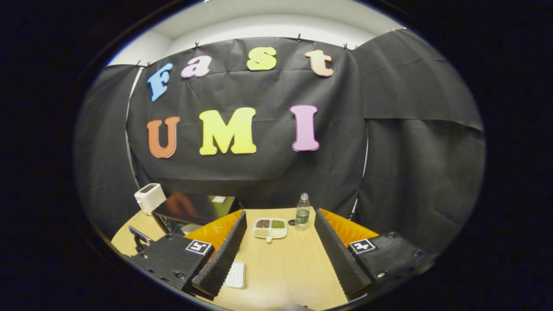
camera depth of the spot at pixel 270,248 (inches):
18.0
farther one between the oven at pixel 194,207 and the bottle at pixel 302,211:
bottle
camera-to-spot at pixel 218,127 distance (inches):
28.5
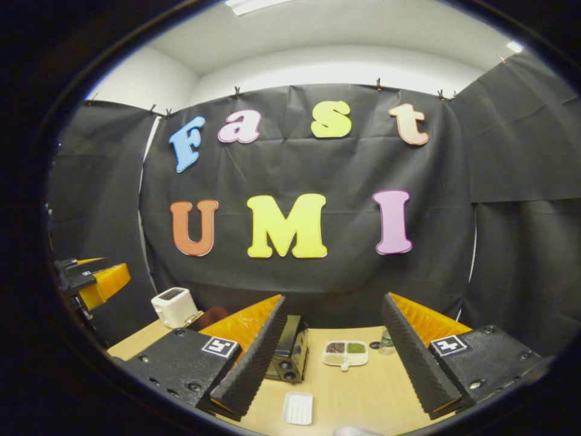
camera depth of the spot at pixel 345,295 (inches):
29.0
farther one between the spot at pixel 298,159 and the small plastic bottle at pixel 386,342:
spot at pixel 298,159
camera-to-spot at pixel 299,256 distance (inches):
31.1
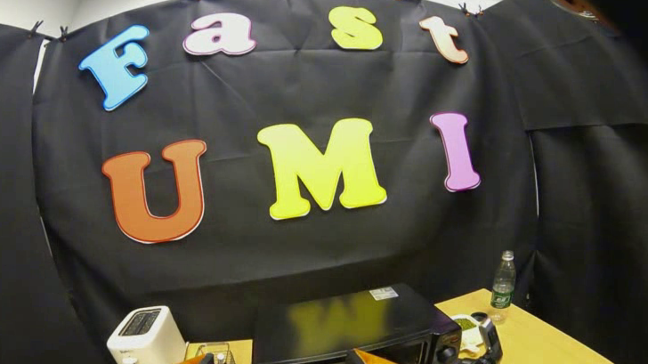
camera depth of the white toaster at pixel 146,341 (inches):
14.4
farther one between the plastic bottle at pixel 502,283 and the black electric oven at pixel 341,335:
plastic bottle
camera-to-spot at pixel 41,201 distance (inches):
20.3
